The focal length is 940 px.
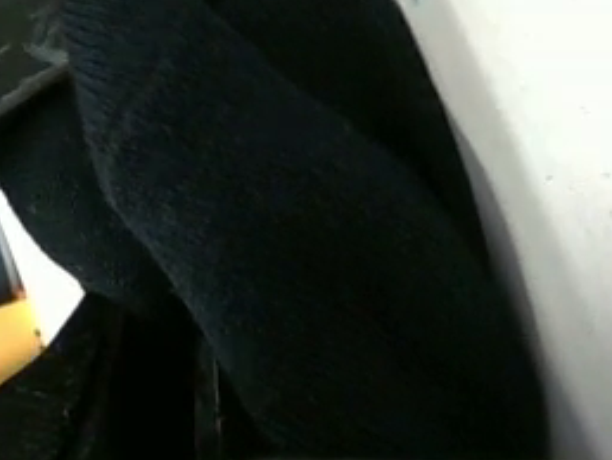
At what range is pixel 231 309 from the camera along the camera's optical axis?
0.265ft

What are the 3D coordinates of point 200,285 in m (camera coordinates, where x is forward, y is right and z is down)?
(0.081, -0.009, 0.005)

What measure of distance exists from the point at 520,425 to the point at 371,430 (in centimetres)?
1.2

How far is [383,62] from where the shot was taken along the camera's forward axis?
7.9 cm

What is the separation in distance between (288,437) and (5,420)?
0.03 meters

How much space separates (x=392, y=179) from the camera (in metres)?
0.08

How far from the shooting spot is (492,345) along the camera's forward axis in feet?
0.26

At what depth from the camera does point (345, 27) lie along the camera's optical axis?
0.08 metres

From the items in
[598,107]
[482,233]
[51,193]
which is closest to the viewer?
[598,107]

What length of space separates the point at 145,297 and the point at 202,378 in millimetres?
18

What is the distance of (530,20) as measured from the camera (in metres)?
0.06

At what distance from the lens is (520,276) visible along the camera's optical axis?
0.237 ft

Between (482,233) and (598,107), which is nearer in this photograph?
(598,107)

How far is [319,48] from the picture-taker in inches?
3.27

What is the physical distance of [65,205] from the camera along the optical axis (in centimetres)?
11.5

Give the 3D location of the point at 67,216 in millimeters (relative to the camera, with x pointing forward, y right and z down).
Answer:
(115, -30, -2)

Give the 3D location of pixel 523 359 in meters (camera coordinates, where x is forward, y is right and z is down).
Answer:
(0.078, 0.017, 0.010)

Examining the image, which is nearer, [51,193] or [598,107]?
[598,107]

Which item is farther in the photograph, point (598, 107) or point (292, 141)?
point (292, 141)

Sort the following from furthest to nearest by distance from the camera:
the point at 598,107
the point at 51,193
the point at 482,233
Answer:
the point at 51,193 → the point at 482,233 → the point at 598,107
